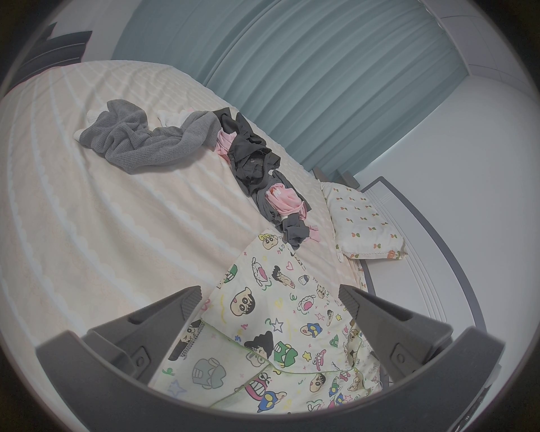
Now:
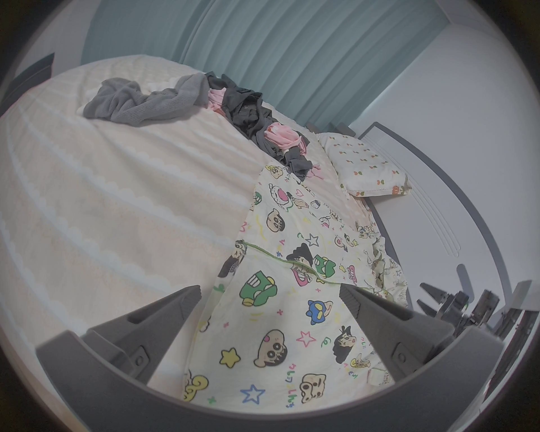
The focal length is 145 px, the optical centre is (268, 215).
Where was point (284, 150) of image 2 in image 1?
[283, 216]
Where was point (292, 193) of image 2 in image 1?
[282, 266]
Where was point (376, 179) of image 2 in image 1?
[373, 243]
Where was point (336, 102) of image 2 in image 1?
[345, 151]
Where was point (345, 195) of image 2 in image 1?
[338, 258]
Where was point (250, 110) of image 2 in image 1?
[256, 165]
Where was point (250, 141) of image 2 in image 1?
[249, 199]
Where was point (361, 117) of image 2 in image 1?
[368, 168]
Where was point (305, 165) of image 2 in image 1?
[302, 233]
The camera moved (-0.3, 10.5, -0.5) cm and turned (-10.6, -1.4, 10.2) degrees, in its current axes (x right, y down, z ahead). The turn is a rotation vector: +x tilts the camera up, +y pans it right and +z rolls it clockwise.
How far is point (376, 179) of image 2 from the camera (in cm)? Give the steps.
Same point in image 1: (373, 243)
Lens distortion: too large to triangulate
Estimated depth ≈ 59.2 cm
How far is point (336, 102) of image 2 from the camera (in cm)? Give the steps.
Same point in image 1: (345, 151)
Lens distortion: too large to triangulate
Estimated depth ≈ 111.8 cm
